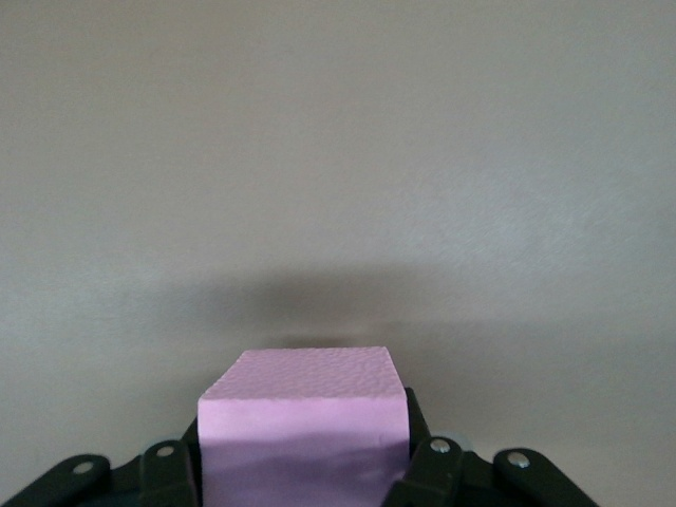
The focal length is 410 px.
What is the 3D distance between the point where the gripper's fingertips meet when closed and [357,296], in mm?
80

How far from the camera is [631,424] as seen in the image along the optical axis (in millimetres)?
209

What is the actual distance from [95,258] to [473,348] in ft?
0.774

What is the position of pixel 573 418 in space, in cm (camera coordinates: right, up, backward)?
(12.3, -8.6, -21.4)

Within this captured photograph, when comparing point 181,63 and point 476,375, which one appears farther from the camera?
point 181,63

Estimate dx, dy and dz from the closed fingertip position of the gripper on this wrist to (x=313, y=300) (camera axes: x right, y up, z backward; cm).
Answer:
(-0.5, 3.4, -7.3)

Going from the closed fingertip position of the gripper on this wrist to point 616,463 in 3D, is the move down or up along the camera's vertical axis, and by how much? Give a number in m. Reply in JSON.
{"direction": "down", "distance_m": 0.048}

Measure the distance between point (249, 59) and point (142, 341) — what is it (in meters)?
0.185

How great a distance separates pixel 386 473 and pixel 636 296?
176 mm

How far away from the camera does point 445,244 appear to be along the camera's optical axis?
0.742ft

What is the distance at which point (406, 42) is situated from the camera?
232 mm

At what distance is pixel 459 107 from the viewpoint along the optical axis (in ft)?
0.744

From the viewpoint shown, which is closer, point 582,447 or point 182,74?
point 582,447

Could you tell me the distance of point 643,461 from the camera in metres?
0.208

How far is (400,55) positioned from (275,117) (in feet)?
0.265

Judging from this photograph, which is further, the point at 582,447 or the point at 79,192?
the point at 79,192

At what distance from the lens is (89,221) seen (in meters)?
0.259

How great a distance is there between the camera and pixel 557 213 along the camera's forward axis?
21.8 centimetres

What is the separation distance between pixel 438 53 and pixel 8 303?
0.312m

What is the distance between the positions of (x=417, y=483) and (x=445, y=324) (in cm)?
14.0

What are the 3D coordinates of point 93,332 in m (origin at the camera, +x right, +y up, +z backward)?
(-0.156, -0.049, -0.256)

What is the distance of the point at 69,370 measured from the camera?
0.846ft

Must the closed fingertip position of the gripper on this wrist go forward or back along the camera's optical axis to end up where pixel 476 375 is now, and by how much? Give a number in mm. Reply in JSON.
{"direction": "forward", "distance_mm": 58}

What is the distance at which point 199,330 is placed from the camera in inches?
9.69

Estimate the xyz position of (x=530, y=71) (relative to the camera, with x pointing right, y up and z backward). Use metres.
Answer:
(0.104, 0.101, -0.221)
